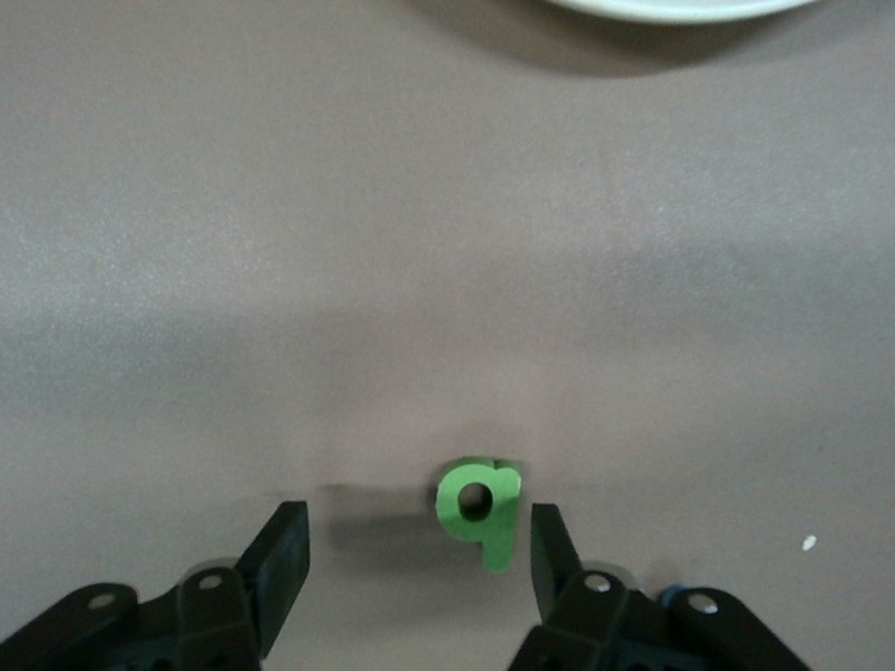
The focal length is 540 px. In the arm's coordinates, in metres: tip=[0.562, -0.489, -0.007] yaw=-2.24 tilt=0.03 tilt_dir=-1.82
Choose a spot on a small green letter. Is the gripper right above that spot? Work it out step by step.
Small green letter: pixel (477, 516)
Spot straight below the gripper: (418, 545)
Error right in the image: about 0.019 m
Error up in the image: about 0.010 m
Image right, in the arm's axes = (cos(yaw), sin(yaw)) = (cos(-2.24), sin(-2.24)) = (-0.620, -0.784)
Image up, in the arm's axes = (-sin(yaw), cos(yaw)) = (0.784, -0.620)
Move = error right * image right + error up * image up = 0.019 * (-0.620, -0.784) + 0.010 * (0.784, -0.620) = (-0.004, -0.021) m
New position = tip + move = (0.562, -0.489) + (-0.004, -0.021) = (0.558, -0.510) m
Length of the move = sqrt((-0.004)^2 + (-0.021)^2) = 0.021 m
Lined up (within 0.02 m)? 0.021 >= 0.02, so no
